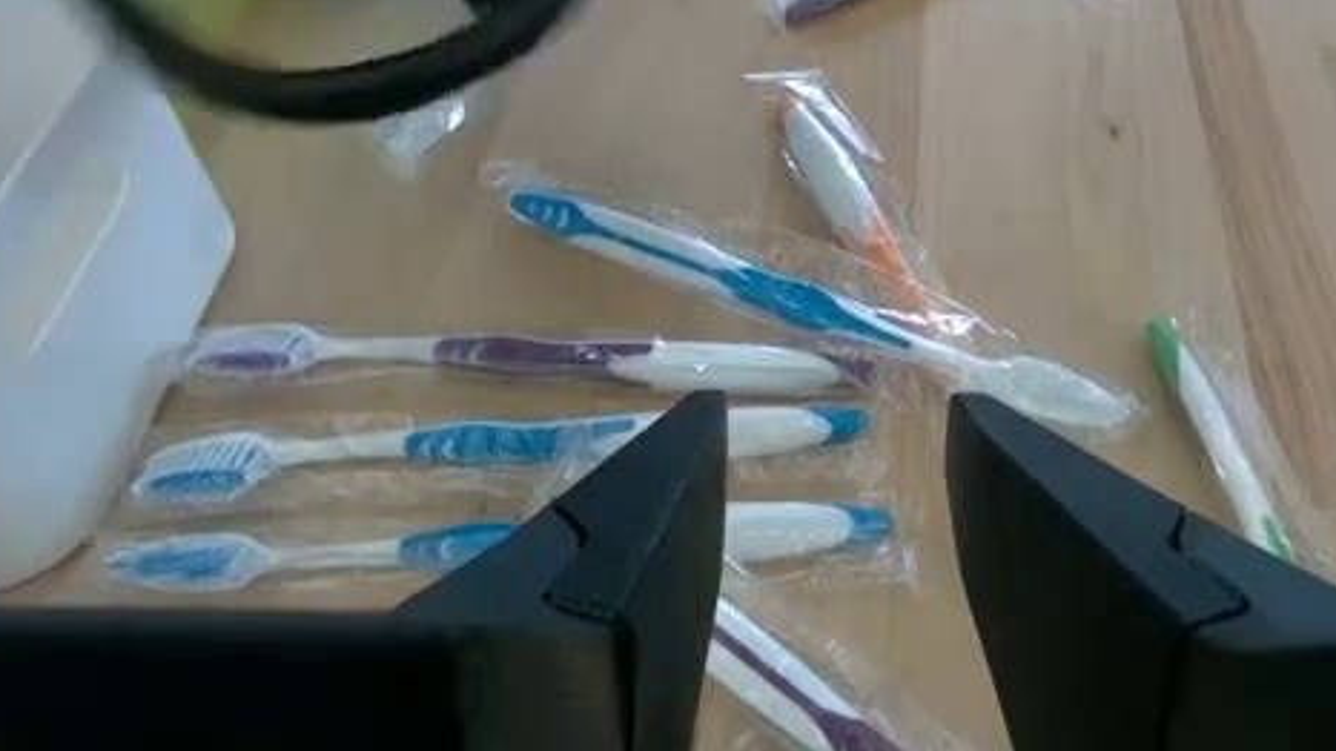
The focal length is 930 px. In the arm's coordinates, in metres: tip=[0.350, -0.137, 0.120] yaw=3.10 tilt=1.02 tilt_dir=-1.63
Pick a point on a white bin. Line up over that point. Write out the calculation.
White bin: pixel (15, 187)
Going straight down, the gripper lands at: (786, 686)
Error right in the picture ≈ -0.168 m
Error up in the picture ≈ 0.084 m
Picture right, in the arm's axes = (cos(yaw), sin(yaw)) = (cos(3.10), sin(3.10)) = (-0.999, 0.042)
Picture up, in the arm's axes = (-sin(yaw), cos(yaw)) = (-0.042, -0.999)
Move = error right · picture right + error up · picture up = -0.168 · (-0.999, 0.042) + 0.084 · (-0.042, -0.999) = (0.164, -0.091) m
Target = tip + move = (0.350, -0.137) + (0.164, -0.091) = (0.514, -0.228) m
Distance to move = √(0.164² + (-0.091)²) = 0.188 m
Lined up before moving (within 0.02 m)? 0.188 ≥ 0.02, so no
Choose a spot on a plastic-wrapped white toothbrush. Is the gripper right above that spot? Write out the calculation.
Plastic-wrapped white toothbrush: pixel (239, 351)
Going straight down, the gripper lands at: (786, 686)
Error right in the picture ≈ -0.148 m
Error up in the picture ≈ 0.088 m
Picture right, in the arm's axes = (cos(yaw), sin(yaw)) = (cos(3.10), sin(3.10)) = (-0.999, 0.042)
Picture up, in the arm's axes = (-sin(yaw), cos(yaw)) = (-0.042, -0.999)
Move = error right · picture right + error up · picture up = -0.148 · (-0.999, 0.042) + 0.088 · (-0.042, -0.999) = (0.144, -0.094) m
Target = tip + move = (0.350, -0.137) + (0.144, -0.094) = (0.494, -0.231) m
Distance to move = √(0.144² + (-0.094)²) = 0.172 m
Lined up (within 0.02 m)? 0.172 ≥ 0.02, so no
